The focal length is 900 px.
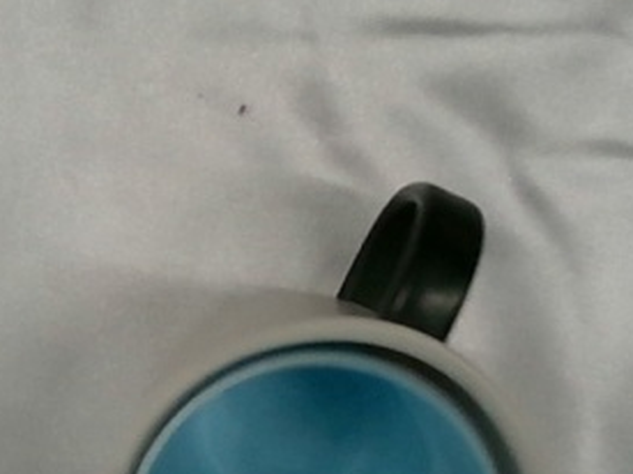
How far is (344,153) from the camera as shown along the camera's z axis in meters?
0.261

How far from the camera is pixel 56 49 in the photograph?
0.248 meters

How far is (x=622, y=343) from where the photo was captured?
0.277m

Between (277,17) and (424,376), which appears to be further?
(277,17)

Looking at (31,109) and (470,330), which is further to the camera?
(470,330)

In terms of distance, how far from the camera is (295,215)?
260 millimetres

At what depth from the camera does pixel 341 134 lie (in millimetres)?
261

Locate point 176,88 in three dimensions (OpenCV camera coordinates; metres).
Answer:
(-0.040, -0.042, 0.253)

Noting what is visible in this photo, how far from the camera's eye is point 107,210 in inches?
9.95

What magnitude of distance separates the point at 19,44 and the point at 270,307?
103 mm

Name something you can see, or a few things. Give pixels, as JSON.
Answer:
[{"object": "white mug", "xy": [194, 355]}]

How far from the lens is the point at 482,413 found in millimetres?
186

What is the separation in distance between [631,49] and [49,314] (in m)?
0.187

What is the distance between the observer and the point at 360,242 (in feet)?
0.862

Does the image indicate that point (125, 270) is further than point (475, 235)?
Yes

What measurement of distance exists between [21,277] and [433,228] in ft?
0.399

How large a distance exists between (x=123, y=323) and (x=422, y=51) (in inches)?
4.61

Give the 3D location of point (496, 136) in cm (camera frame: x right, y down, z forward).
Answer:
(5.2, -2.9, 26.7)
